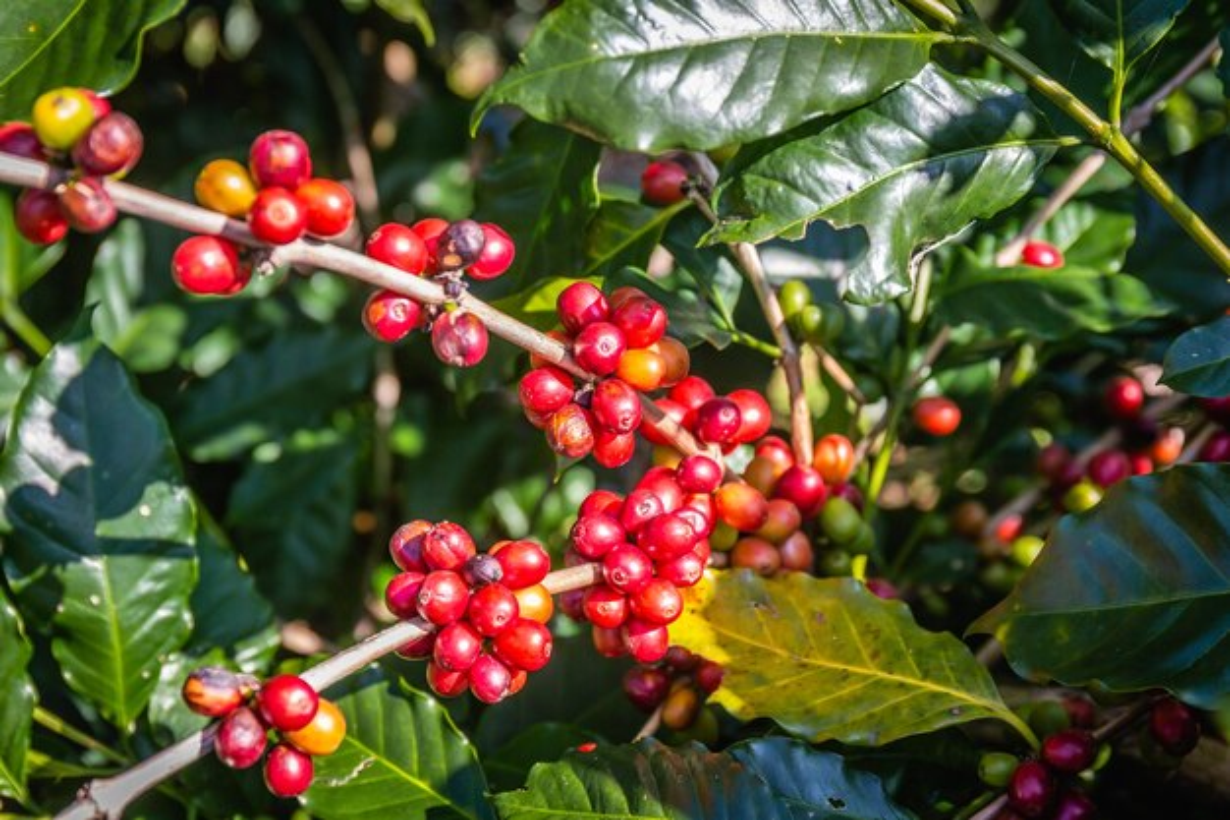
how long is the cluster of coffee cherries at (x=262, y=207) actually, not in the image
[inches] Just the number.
1.4
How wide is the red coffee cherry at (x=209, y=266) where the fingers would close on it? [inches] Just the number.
0.5
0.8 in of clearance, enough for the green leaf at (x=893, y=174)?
No
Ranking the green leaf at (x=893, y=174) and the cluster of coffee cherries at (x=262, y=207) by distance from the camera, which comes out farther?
green leaf
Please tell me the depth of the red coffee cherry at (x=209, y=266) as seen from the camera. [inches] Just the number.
15.3
